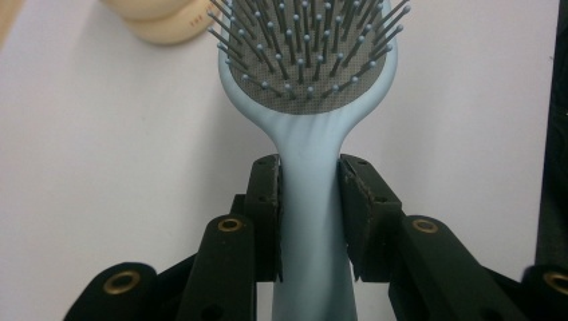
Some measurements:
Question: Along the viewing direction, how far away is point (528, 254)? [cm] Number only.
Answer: 19.1

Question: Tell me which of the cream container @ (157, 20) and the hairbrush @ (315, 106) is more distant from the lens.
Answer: cream container

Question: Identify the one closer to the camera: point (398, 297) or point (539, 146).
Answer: point (398, 297)

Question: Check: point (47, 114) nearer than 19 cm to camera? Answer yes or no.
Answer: No.

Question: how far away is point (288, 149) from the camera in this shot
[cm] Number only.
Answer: 9.3

